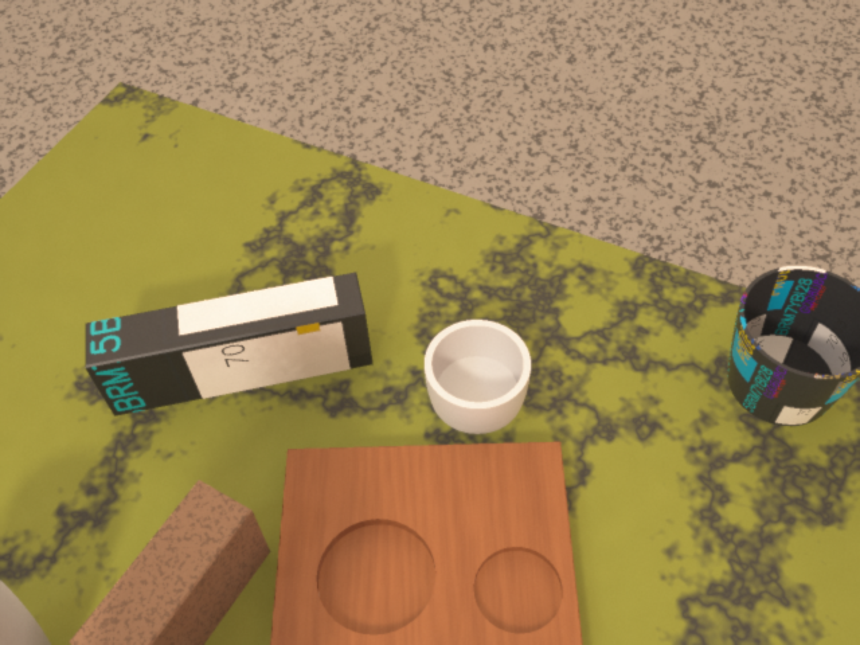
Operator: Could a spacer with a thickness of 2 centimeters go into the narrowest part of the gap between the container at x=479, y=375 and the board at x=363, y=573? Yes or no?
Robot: no
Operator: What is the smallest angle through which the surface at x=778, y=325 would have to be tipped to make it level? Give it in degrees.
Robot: 82
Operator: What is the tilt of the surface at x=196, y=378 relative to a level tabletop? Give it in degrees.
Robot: 90
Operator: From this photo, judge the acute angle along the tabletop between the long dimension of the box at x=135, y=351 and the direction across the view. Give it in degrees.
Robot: 12
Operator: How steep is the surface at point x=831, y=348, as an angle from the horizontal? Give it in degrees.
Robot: 82
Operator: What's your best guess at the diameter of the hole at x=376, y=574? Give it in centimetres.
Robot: 5
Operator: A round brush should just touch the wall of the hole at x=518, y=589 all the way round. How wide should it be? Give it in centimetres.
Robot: 3
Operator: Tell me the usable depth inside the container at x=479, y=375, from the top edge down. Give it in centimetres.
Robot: 2
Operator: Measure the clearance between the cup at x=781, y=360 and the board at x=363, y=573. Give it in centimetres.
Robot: 8
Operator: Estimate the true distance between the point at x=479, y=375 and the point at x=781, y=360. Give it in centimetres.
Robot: 14
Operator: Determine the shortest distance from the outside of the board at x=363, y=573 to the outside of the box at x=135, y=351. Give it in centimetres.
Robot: 4
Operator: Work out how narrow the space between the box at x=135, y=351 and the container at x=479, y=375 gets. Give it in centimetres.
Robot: 3
